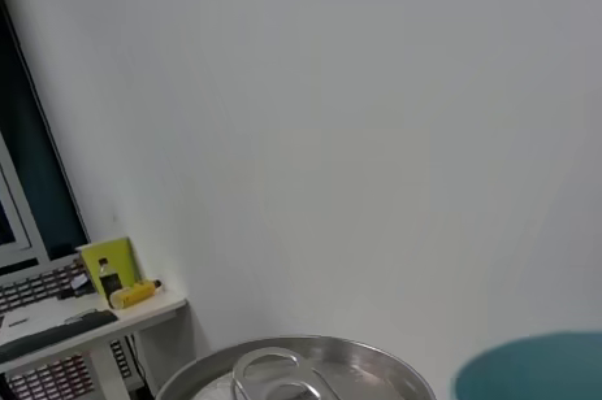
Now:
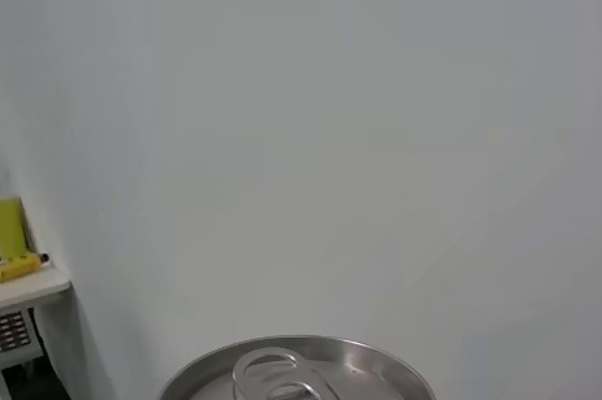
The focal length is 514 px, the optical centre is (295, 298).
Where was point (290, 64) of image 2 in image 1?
[422, 62]
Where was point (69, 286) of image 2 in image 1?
[185, 303]
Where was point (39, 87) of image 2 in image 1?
[163, 131]
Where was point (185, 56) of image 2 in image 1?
[323, 75]
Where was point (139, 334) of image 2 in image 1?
[265, 324]
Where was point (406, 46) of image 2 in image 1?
[515, 33]
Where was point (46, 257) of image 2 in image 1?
[159, 283]
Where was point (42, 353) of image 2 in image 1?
[143, 383]
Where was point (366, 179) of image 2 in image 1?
[489, 131]
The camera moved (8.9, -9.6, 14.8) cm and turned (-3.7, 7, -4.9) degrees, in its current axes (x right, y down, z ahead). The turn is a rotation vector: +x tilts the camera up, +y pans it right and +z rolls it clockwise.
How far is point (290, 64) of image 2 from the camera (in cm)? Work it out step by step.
Same point in image 1: (422, 62)
Lens distortion: small
With the camera's turn undone = (422, 62) rotated by (3.7, -7, 4.9) degrees = (381, 36)
Shift in x = 381 - 290 = 91 px
Pixels from centre = 381 - 295 = 86 px
Depth = (focal length * move right - pixels from centre * move ahead) / shift = (514 * 8.9 - 86 * 14.8) / 91 = (4574.6 - 1272.8) / 91 = 3301.8 / 91 = 36.3 cm
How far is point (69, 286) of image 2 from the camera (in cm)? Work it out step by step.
Same point in image 1: (185, 303)
Lens distortion: small
With the camera's turn undone = (185, 303) rotated by (3.7, -7, 4.9) degrees = (118, 257)
Shift in x = 118 - 69 = 49 px
Pixels from centre = 118 - 295 = -177 px
Depth = (focal length * move right - pixels from centre * move ahead) / shift = (514 * 8.9 - (-177) * 14.8) / 49 = (4574.6 - (-2619.6)) / 49 = 7194.2 / 49 = 146.8 cm
